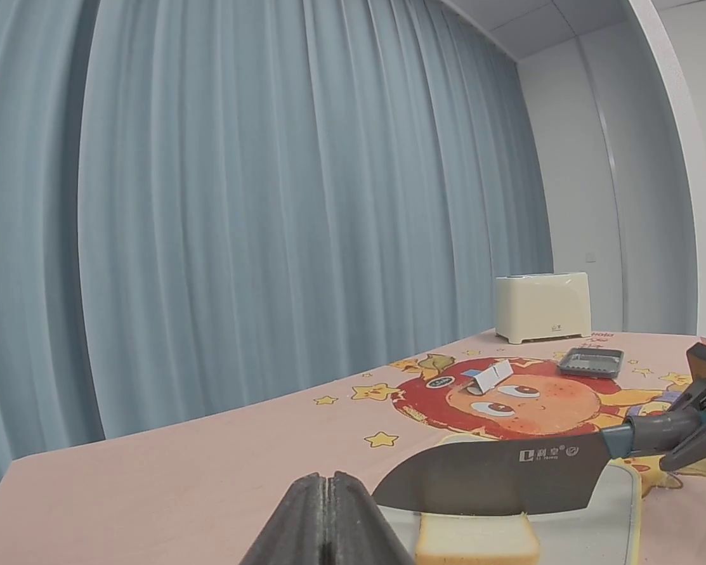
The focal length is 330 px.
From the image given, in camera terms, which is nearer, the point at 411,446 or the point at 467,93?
the point at 411,446

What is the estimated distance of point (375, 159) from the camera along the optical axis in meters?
1.395

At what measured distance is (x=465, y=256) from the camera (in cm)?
179.6

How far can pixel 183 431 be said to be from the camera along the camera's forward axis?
38.4 centimetres

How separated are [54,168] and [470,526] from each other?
3.489 feet

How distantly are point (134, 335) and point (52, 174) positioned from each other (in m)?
0.488

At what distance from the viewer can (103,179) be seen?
720 millimetres

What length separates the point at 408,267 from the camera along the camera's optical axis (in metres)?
1.455

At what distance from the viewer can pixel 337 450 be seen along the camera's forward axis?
0.332m

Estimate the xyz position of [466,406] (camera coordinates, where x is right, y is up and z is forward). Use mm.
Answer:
(158, -167, 426)

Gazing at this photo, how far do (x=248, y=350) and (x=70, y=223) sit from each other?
631 millimetres

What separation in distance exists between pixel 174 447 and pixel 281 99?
3.815 feet

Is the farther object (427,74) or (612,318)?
(612,318)

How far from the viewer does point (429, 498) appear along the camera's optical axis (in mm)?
201

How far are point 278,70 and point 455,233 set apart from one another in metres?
1.161

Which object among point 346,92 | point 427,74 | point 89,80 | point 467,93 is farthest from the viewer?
point 467,93

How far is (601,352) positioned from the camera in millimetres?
543

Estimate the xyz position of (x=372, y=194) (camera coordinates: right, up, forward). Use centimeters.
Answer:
(8.2, 35.2, 132.2)

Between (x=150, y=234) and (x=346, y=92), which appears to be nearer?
(x=150, y=234)

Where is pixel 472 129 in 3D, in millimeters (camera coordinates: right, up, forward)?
(769, 970, 1975)

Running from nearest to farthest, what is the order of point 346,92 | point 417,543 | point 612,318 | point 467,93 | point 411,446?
1. point 417,543
2. point 411,446
3. point 346,92
4. point 467,93
5. point 612,318

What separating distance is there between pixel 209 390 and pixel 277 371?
232mm

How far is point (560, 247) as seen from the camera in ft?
8.931
